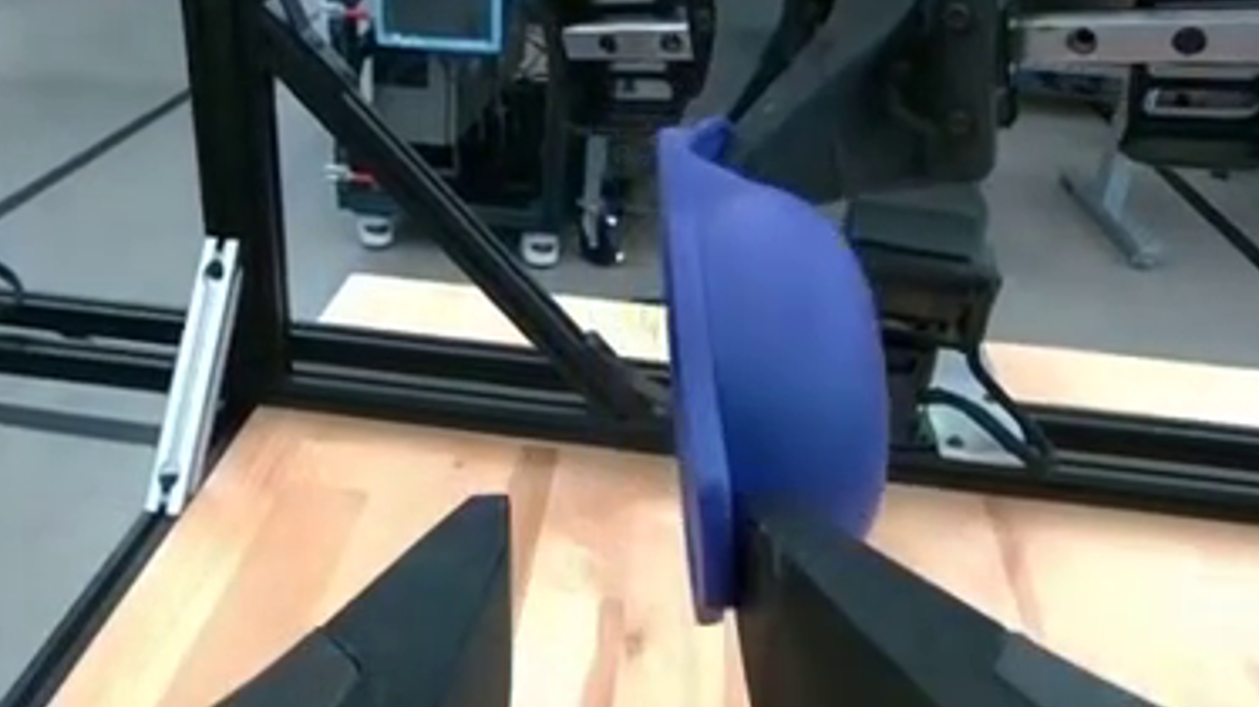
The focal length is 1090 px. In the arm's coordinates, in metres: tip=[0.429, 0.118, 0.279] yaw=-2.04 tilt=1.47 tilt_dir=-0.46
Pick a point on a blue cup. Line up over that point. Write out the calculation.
Blue cup: pixel (782, 361)
Going straight down, the gripper lands: below the picture
Gap right in the picture ≈ 0.018 m
Gap up in the picture ≈ 0.013 m
Picture right, in the arm's axes = (cos(yaw), sin(yaw)) = (cos(-2.04), sin(-2.04)) = (-0.452, -0.892)
Picture up, in the arm's axes = (-sin(yaw), cos(yaw)) = (0.892, -0.452)
Move = gap right × picture right + gap up × picture up = 0.018 × (-0.452, -0.892) + 0.013 × (0.892, -0.452) = (0.003, -0.022) m
Goal = tip + move = (0.429, 0.118) + (0.003, -0.022) = (0.432, 0.096) m
Length of the move = √(0.003² + (-0.022)²) = 0.022 m
Lined up already (within 0.02 m)? 0.022 ≥ 0.02, so no
